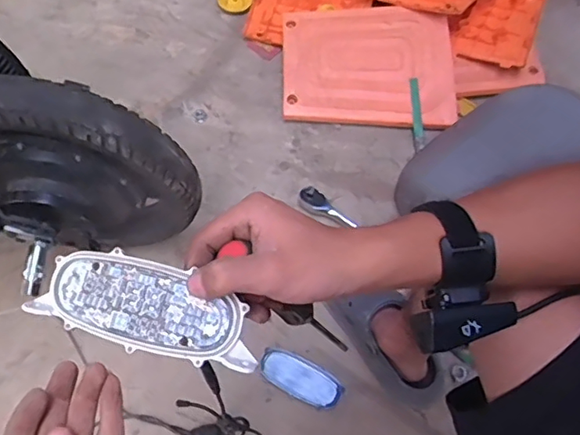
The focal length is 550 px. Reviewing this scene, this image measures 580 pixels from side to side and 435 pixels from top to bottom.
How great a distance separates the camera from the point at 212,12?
3.870 ft

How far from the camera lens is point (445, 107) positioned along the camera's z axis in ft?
3.54

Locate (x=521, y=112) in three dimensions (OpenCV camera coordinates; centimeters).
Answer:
(40.4, -18.4, 96.9)

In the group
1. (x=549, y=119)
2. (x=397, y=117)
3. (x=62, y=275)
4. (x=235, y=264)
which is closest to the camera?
(x=235, y=264)

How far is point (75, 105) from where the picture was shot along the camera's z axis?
1.936ft

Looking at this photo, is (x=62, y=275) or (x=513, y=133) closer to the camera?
(x=62, y=275)

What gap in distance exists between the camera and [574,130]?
0.96 m

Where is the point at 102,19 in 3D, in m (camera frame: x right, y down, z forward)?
(-0.401, -0.426, 1.163)

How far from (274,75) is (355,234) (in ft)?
2.66

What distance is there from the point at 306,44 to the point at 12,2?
65.4 cm

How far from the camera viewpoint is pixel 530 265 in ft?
1.27

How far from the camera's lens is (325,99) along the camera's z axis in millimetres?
1064

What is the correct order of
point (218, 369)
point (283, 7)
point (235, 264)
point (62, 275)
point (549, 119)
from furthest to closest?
1. point (283, 7)
2. point (549, 119)
3. point (218, 369)
4. point (62, 275)
5. point (235, 264)

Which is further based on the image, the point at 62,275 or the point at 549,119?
the point at 549,119

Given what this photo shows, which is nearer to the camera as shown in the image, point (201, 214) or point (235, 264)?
point (235, 264)

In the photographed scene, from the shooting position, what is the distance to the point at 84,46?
3.679 ft

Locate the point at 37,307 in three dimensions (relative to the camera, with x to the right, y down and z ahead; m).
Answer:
(-0.165, 0.058, 0.353)

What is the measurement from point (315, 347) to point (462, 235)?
53.0 centimetres

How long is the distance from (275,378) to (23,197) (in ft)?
1.42

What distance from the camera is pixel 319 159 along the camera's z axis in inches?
40.35

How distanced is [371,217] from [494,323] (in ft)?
1.92

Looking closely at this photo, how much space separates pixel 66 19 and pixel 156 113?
13.08 inches

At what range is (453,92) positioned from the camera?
1.09 metres
